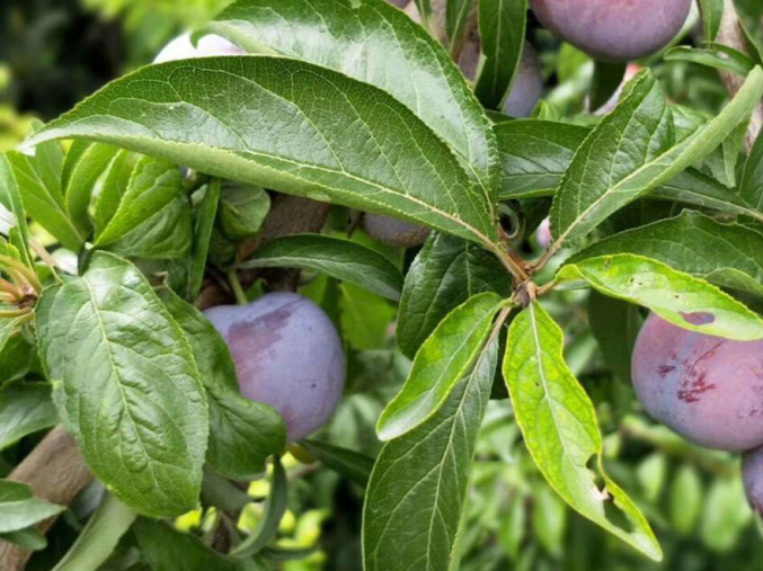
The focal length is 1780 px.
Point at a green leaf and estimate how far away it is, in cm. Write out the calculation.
Position in the image: (290, 137)
Edges: (79, 104), (484, 194)
Apparent size = √((484 - 79)² + (194 - 104)²) = 415 px
True size ≈ 9.0 cm
Depth = focal length × true size / apparent size = 1780 × 9.0 / 415 = 38.6 cm
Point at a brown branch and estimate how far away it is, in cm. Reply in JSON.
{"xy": [730, 15], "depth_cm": 47.4}
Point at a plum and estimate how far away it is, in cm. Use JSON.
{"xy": [719, 384], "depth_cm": 43.5}
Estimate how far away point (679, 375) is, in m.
0.441
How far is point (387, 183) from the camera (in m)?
0.393
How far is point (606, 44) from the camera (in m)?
0.469
